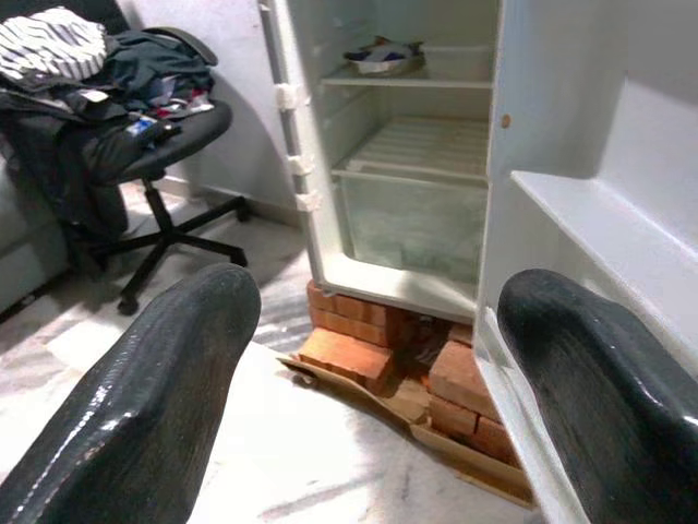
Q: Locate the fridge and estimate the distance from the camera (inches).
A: x=414, y=143, 35 inches
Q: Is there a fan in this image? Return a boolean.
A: false
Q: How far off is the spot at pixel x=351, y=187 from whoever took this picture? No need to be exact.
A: About 35 inches.
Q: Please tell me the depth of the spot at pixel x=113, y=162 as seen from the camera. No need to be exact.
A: It's 40 inches away.
